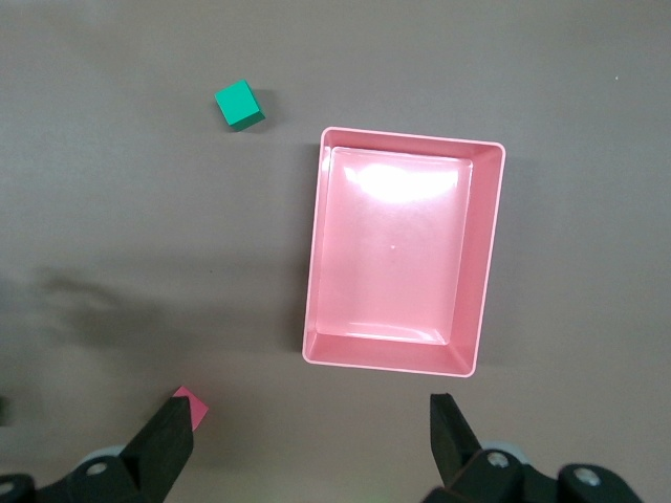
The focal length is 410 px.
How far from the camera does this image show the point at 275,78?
0.610 metres

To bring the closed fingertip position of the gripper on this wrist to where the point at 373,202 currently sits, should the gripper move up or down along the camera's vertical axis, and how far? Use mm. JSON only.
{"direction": "up", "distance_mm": 138}

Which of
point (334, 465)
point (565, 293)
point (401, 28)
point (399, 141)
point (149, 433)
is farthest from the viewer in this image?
point (334, 465)

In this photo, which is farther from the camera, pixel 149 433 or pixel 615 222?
pixel 615 222

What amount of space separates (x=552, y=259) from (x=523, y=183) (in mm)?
128

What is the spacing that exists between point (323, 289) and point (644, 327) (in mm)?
520

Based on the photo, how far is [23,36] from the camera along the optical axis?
0.609 metres

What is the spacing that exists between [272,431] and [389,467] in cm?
20.9

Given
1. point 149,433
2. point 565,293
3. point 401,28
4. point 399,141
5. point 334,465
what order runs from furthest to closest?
1. point 334,465
2. point 565,293
3. point 401,28
4. point 399,141
5. point 149,433

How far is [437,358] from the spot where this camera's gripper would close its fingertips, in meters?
0.479

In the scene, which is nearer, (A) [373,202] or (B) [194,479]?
(A) [373,202]

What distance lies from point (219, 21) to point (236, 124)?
163mm

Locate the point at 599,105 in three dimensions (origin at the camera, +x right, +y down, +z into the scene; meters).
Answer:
(0.393, -0.223, 0.604)

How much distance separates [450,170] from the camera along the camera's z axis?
62.2cm

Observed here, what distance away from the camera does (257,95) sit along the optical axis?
0.614m

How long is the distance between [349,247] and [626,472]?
0.603 m

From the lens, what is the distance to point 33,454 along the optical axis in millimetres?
697

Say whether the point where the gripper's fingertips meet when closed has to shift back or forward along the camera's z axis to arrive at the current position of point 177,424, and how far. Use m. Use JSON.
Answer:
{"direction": "back", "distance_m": 0.026}

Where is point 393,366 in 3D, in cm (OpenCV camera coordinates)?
(7.8, 15.9, 57.0)

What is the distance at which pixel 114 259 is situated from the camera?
2.135 feet

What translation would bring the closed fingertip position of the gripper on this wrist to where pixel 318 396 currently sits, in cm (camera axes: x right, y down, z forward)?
(-2.2, 17.9, 50.9)

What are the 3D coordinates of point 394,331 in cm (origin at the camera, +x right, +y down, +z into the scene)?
(9.2, 12.7, 65.7)

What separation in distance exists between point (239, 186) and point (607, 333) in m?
0.634

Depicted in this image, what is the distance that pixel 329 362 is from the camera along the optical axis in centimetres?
56.4

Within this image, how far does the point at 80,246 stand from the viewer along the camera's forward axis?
25.55 inches

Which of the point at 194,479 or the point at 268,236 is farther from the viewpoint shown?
the point at 194,479

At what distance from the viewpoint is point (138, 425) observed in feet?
2.250
